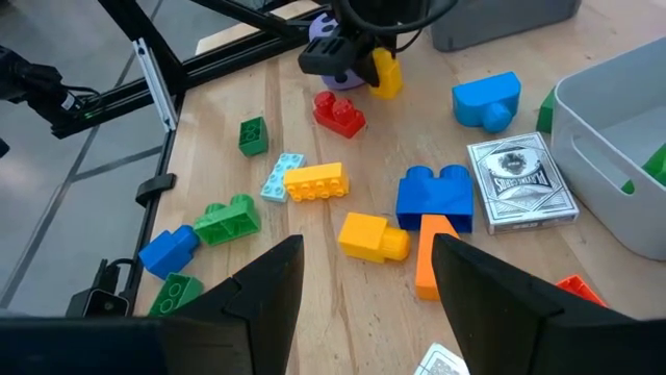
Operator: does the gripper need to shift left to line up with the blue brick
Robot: No
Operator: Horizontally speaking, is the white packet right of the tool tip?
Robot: Yes
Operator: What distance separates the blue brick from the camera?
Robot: Roughly 11.5 in from the viewpoint.
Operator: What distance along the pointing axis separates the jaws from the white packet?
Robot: 7.1 in or so.
